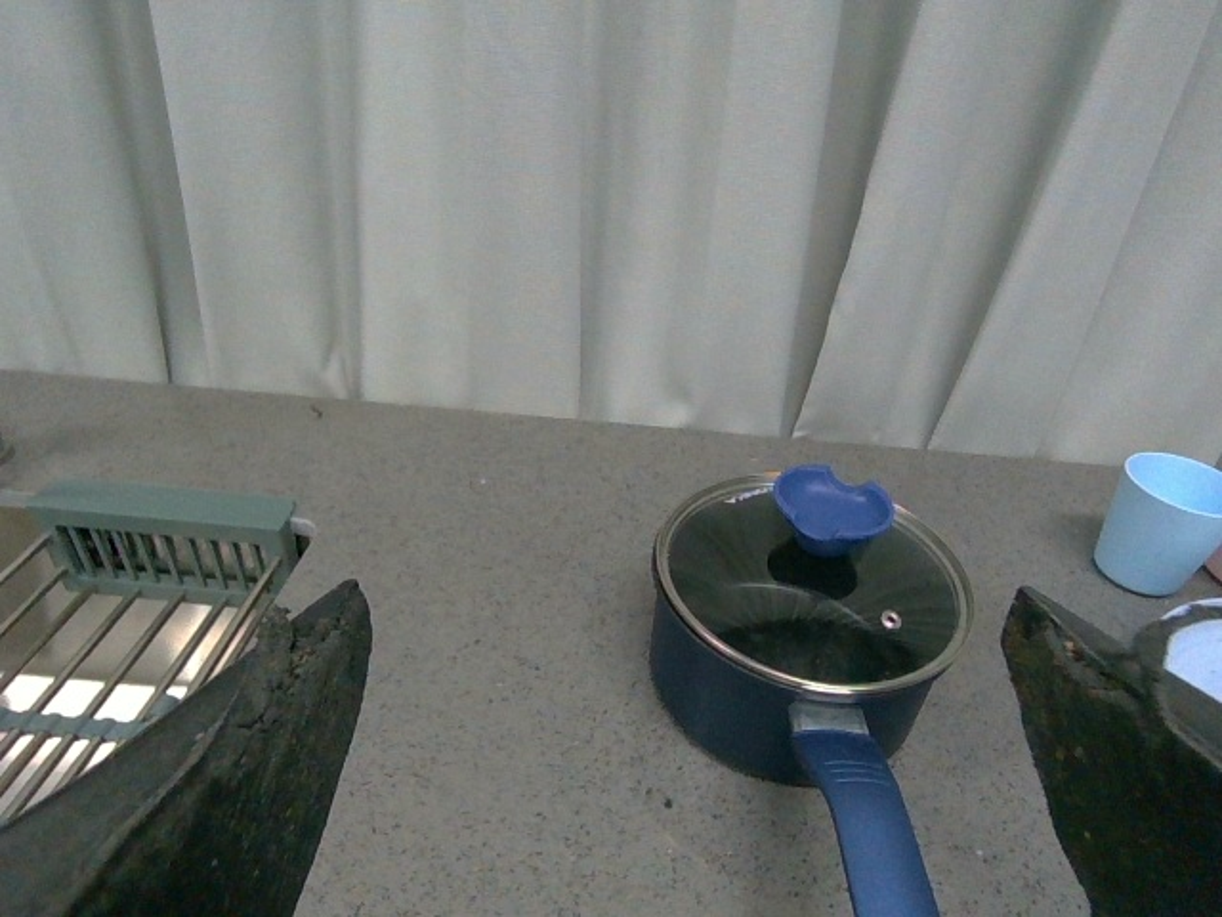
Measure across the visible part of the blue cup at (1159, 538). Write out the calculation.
Real span ≈ 10.2 cm
Opposite edges: (1142, 592), (1186, 460)
Apparent span = √((1186 - 1142)² + (592 - 460)²) = 139 px
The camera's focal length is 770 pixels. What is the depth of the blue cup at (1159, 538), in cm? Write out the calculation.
Depth = focal length · real span / apparent span = 770 · 10.2 / 139 = 56.5 cm
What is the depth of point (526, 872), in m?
0.356
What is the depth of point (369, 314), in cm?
67.3
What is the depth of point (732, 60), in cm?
53.5
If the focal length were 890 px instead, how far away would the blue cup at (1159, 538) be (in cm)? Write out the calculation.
Depth = focal length · real span / apparent span = 890 · 10.2 / 139 = 65.3 cm
